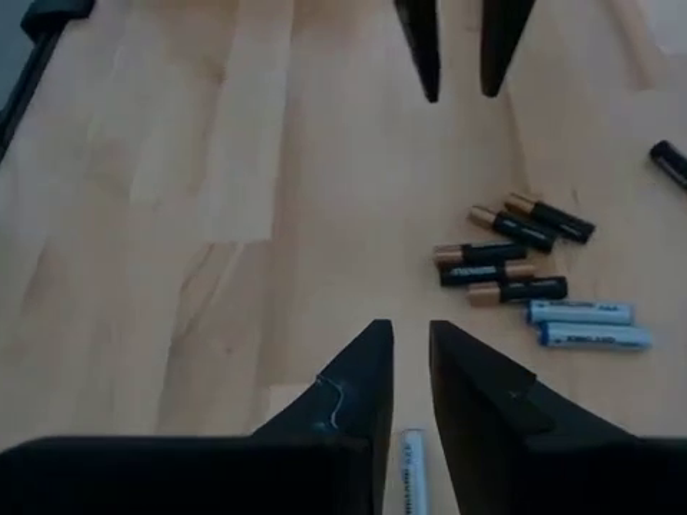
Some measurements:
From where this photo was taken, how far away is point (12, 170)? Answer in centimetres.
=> 31.6
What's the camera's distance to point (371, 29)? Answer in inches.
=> 12.8
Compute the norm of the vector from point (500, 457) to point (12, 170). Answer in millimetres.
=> 359
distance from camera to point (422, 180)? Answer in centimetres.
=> 25.4
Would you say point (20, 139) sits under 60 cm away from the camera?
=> yep
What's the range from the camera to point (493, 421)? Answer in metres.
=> 0.065
